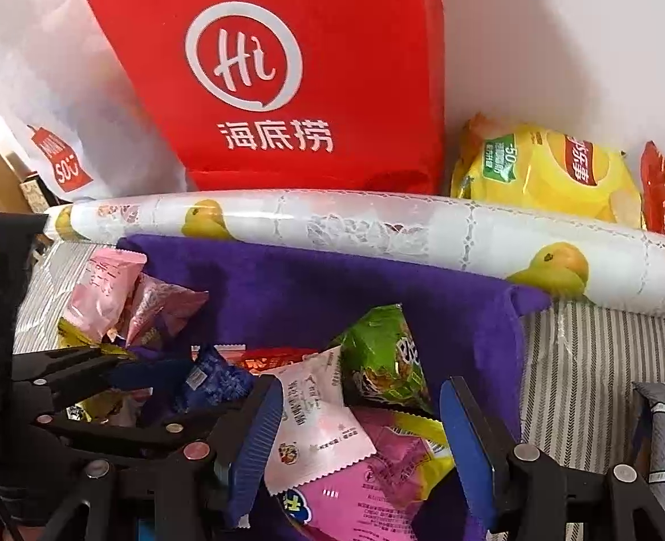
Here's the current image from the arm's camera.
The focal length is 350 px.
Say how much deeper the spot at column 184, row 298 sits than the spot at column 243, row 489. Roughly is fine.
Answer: 7 inches
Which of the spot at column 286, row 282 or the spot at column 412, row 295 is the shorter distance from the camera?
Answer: The spot at column 412, row 295
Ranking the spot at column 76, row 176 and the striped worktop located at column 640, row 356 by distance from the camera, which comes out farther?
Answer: The spot at column 76, row 176
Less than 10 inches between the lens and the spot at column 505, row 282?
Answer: Yep
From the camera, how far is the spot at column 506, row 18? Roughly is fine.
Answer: 8 inches
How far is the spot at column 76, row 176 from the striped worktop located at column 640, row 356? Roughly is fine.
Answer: 21 inches
